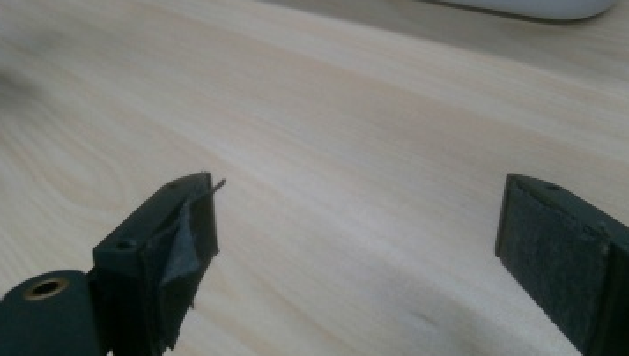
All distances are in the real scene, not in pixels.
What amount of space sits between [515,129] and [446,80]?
0.141 ft

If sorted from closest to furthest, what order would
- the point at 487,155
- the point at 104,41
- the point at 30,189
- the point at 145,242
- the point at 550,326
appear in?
the point at 145,242, the point at 550,326, the point at 487,155, the point at 30,189, the point at 104,41

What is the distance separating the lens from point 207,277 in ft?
0.55

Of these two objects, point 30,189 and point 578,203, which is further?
point 30,189

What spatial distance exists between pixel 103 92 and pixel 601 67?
0.28 metres

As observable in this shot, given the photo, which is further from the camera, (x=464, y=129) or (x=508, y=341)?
(x=464, y=129)

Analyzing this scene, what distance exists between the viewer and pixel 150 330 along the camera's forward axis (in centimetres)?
6.7

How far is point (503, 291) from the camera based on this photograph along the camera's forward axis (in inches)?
5.43

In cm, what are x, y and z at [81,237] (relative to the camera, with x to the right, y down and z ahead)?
(-11.3, 2.9, 18.8)

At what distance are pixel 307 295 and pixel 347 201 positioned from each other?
43mm

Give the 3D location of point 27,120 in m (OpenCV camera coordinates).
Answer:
(-0.183, -0.037, 0.244)

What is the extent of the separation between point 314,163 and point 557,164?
0.345ft

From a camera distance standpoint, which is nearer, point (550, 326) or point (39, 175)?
point (550, 326)

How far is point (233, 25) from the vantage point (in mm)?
255

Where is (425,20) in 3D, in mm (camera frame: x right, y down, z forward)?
(65, -93, 221)

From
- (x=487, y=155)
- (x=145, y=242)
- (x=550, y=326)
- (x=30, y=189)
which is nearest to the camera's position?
(x=145, y=242)

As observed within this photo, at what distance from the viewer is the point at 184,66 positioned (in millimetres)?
242

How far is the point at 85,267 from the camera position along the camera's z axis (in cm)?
17.9

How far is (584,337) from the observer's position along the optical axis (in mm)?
70

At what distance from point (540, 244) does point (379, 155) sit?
0.335 ft

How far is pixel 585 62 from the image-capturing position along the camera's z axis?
0.18 m

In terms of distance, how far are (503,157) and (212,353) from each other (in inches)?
5.66

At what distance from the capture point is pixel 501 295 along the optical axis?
13.7cm
